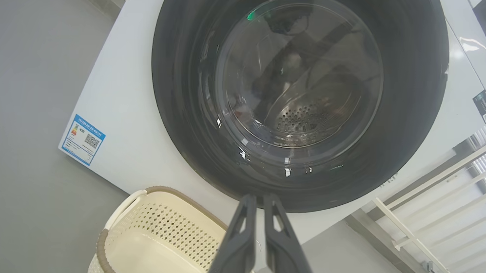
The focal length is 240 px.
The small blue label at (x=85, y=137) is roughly 2.7 in across.
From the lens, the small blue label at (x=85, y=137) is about 18.9 in away.
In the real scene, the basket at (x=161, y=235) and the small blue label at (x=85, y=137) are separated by 10.5 in, point to point.
